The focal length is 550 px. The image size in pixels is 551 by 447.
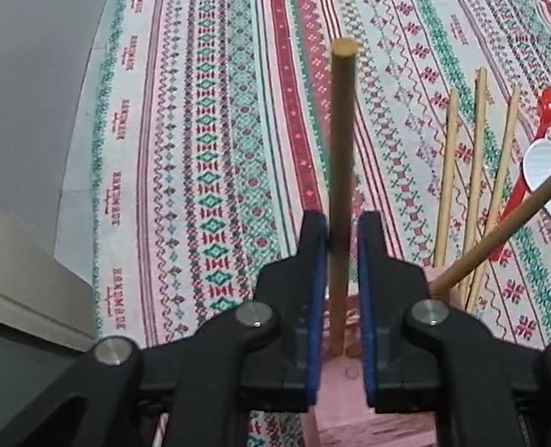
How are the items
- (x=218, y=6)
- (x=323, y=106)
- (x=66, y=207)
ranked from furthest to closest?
1. (x=66, y=207)
2. (x=218, y=6)
3. (x=323, y=106)

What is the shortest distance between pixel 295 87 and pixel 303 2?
0.347ft

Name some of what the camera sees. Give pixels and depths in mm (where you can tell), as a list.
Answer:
- pink holder box (363, 437)
- red spoon (550, 107): 334 mm
- patterned tablecloth (231, 89): 349 mm
- wooden chopstick (342, 127)

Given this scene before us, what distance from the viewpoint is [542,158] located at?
31.3 centimetres

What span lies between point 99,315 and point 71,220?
0.418m

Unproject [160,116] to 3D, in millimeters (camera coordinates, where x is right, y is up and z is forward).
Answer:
(-89, 79, 339)

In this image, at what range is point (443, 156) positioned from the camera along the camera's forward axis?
322mm

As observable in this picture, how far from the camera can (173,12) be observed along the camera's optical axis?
0.383 m

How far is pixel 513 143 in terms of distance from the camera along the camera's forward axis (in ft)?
1.070

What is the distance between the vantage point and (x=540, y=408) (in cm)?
5.8

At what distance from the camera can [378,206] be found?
12.11 inches

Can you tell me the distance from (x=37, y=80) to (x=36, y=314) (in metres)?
0.379

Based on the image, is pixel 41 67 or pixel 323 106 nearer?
pixel 323 106

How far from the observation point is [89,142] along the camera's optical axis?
69.8 centimetres

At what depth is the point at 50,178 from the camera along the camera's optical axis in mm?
615

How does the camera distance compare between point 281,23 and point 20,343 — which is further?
point 281,23

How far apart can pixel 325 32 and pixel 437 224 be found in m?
0.196

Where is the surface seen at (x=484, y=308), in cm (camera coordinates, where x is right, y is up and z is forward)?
(13.4, -6.2, 27.9)
